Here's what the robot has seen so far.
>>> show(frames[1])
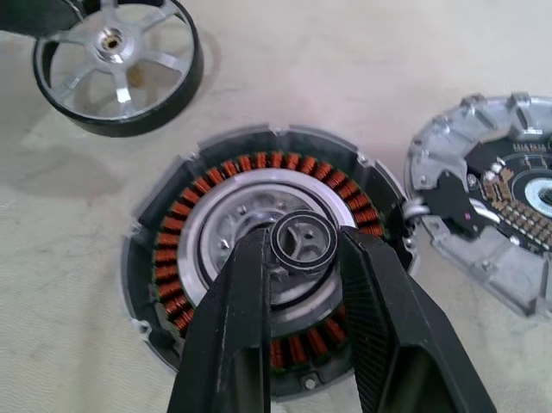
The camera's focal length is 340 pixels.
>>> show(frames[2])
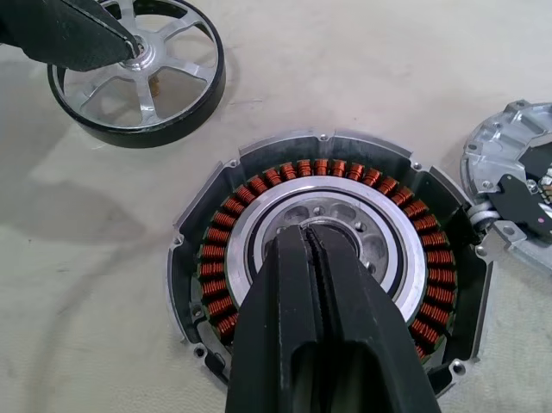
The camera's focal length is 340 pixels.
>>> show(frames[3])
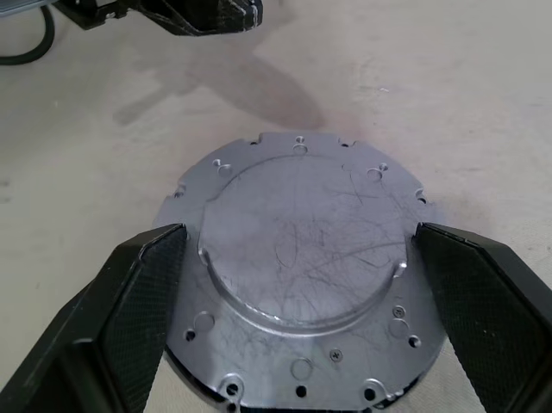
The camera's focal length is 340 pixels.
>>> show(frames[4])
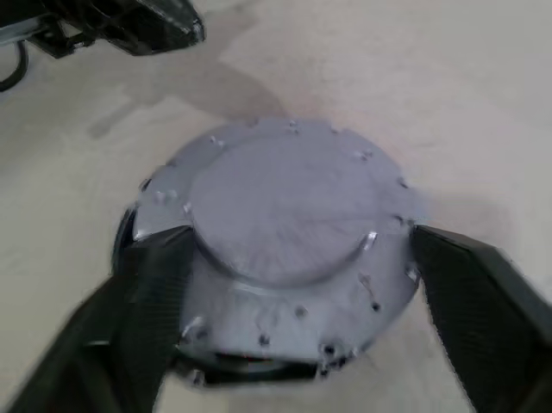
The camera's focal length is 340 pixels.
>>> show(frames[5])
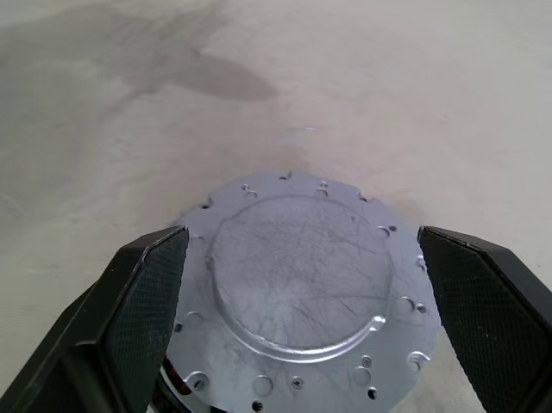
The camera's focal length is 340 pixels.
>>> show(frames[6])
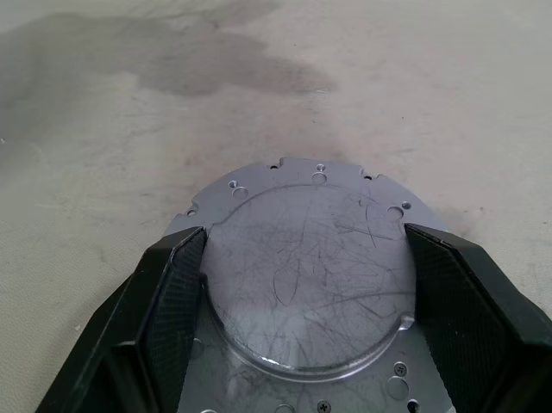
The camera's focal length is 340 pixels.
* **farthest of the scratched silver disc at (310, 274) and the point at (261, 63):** the point at (261, 63)
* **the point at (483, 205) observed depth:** 13.2cm
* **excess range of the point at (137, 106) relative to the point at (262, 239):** 7.4cm
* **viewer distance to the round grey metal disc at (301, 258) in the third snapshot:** 9.2cm
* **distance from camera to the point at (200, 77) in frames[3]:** 18.9cm
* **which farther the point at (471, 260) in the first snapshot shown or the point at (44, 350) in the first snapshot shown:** the point at (44, 350) in the first snapshot shown
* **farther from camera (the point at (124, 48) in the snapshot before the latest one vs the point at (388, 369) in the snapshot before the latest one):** the point at (124, 48) in the snapshot before the latest one
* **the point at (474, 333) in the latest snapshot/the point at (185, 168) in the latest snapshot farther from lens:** the point at (185, 168) in the latest snapshot
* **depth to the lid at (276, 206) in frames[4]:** 10.2cm
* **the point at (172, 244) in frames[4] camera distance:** 8.4cm
